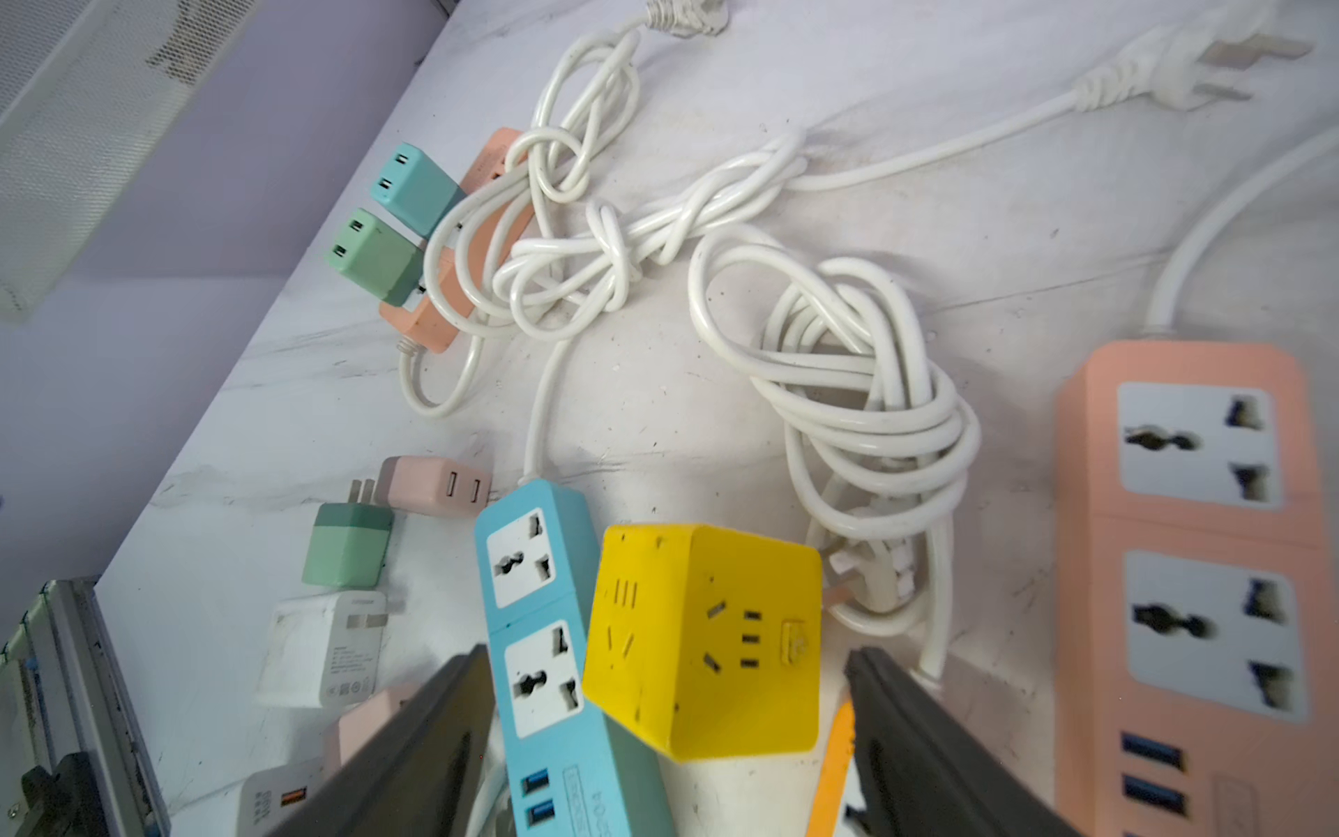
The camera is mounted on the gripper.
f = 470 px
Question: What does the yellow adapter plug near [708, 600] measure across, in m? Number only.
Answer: 0.079

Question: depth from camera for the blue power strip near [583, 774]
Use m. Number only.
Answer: 0.178

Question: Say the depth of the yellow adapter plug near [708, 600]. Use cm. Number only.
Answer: 13.9

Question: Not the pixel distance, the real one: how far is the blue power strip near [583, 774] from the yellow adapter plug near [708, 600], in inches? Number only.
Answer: 3.8

